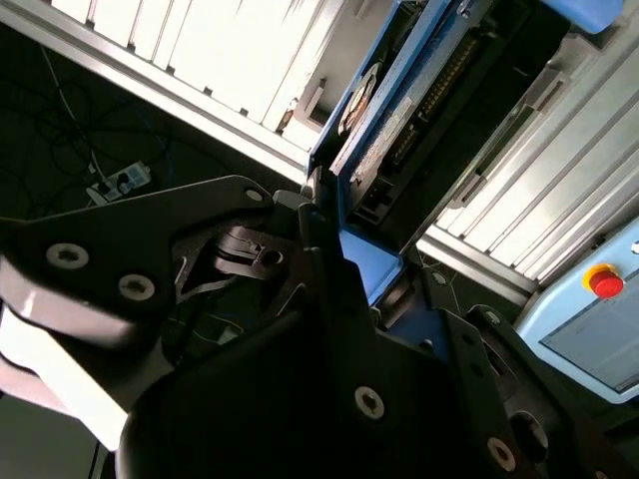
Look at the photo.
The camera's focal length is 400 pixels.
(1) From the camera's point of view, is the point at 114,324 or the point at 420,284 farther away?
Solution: The point at 420,284
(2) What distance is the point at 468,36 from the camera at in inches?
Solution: 4.4 inches
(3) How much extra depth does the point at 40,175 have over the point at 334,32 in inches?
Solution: 39.0 inches
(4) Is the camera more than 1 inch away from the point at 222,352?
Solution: Yes
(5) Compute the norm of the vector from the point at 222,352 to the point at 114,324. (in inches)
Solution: 0.7 inches
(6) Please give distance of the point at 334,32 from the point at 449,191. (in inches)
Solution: 11.2 inches
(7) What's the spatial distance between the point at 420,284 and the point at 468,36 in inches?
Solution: 2.9 inches
